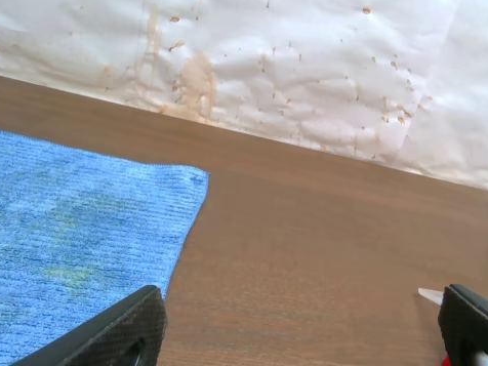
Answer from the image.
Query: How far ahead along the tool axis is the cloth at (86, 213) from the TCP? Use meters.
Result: 0.196 m
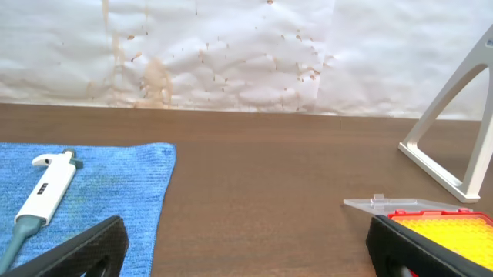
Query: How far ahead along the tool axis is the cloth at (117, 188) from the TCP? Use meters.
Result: 0.196 m
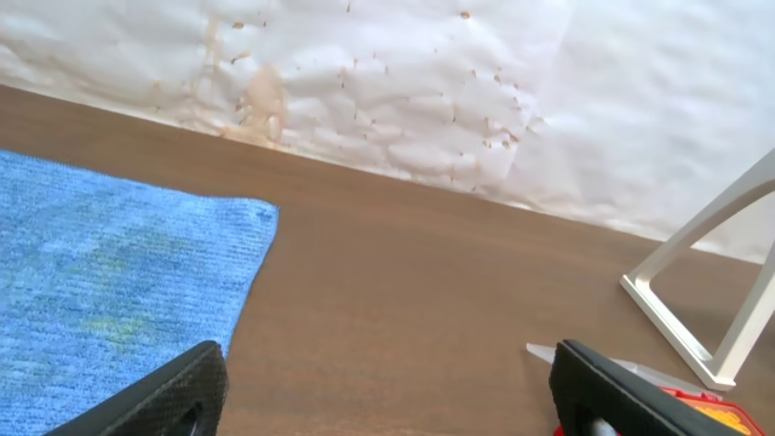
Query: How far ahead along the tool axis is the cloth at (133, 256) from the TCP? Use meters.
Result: 0.196 m
